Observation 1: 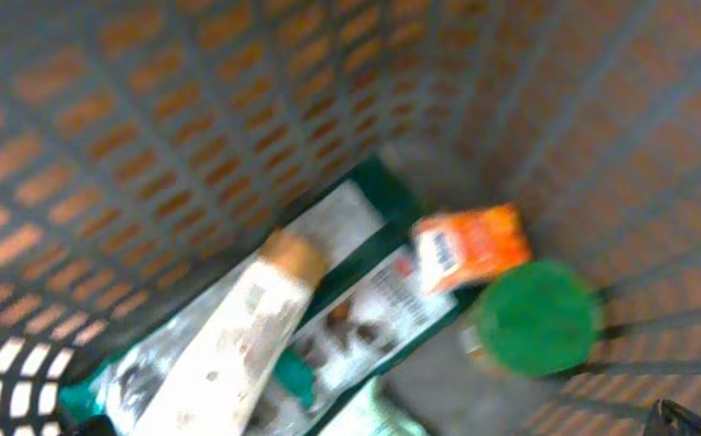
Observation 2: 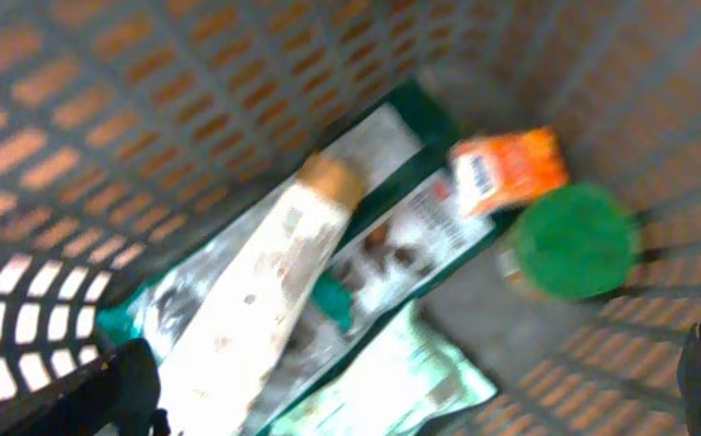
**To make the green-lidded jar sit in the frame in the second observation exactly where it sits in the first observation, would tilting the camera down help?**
No

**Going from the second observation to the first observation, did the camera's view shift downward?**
No

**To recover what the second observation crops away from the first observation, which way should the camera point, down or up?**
Up

